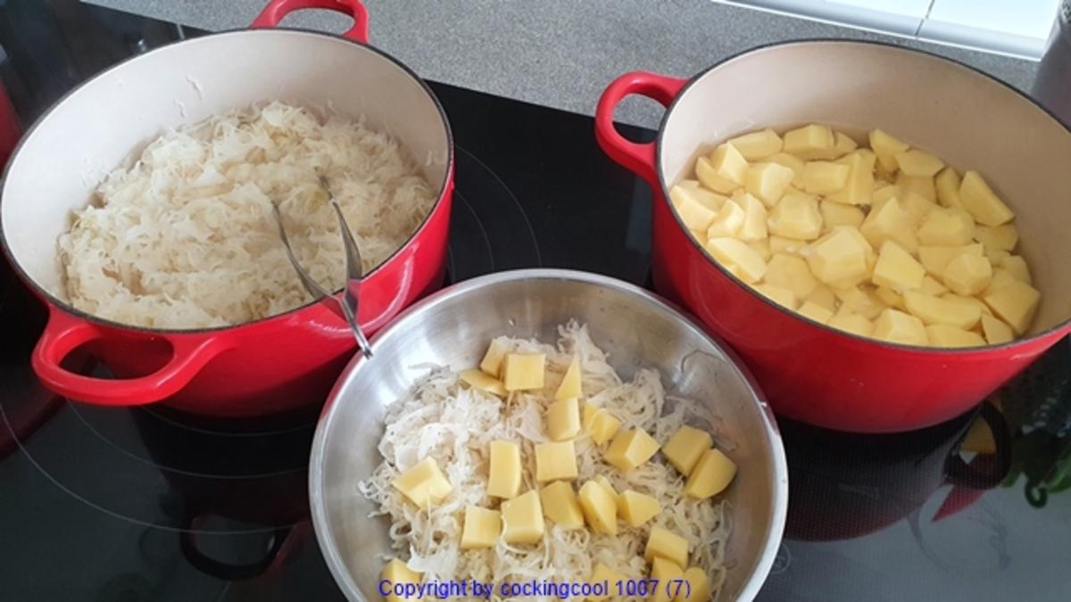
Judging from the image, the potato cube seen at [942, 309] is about 0.044 m long.
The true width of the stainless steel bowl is 0.255 m.
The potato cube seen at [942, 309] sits 0.759 m from the camera.
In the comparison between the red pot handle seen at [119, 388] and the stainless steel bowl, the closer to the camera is the red pot handle.
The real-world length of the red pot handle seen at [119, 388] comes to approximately 0.101 m.
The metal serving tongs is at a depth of 0.729 m.
